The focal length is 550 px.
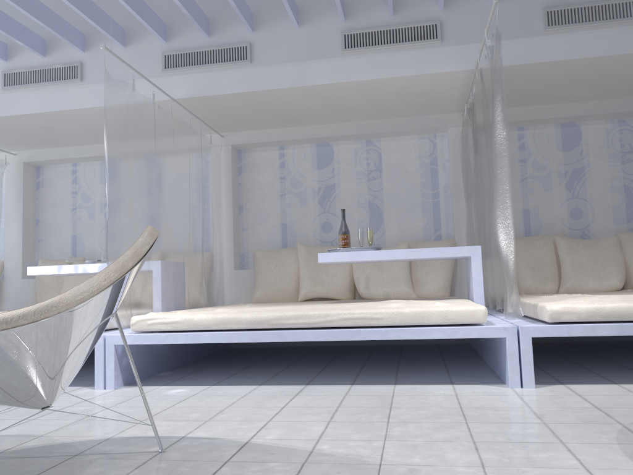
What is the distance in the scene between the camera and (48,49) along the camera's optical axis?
445cm

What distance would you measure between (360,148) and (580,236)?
2090 mm

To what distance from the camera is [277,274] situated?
483 centimetres

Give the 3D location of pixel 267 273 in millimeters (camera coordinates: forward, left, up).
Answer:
(4861, 430, -321)

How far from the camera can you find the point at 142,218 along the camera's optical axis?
3.54m

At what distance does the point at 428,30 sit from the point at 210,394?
2.85m

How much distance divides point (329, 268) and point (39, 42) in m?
2.98

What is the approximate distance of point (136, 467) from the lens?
1.67 metres

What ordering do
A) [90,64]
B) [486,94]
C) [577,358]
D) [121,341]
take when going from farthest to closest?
[90,64], [577,358], [486,94], [121,341]

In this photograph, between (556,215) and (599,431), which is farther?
(556,215)

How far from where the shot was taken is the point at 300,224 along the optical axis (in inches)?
205

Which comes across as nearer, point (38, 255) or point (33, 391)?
point (33, 391)

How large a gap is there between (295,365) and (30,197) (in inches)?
143

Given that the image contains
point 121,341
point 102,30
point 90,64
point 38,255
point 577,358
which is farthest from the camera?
point 38,255

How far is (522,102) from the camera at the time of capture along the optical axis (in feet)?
15.1

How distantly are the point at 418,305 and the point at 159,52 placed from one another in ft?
9.28

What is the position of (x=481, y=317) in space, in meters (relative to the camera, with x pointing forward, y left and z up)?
(2.75, -0.83, -0.40)

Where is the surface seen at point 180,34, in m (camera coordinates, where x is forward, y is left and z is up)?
(4.25, 1.06, 1.57)

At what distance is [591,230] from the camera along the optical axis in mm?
4737

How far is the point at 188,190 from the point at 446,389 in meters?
2.56

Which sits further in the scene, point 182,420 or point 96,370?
point 96,370

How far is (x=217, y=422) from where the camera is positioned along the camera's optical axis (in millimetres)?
2205

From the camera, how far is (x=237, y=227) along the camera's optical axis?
17.1ft
